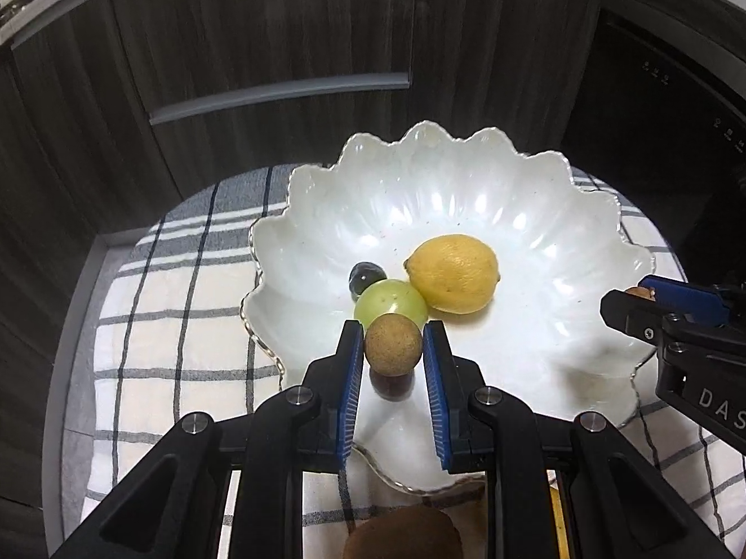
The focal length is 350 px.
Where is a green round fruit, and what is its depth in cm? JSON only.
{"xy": [391, 302], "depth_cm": 20.9}
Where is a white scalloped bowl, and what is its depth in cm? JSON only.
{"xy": [555, 220], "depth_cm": 28.1}
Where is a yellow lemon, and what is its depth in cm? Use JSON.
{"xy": [453, 273], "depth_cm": 21.8}
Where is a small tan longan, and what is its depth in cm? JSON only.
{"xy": [394, 345], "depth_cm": 11.1}
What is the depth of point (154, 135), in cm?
63.5
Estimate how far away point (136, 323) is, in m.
0.237
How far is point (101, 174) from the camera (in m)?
0.661
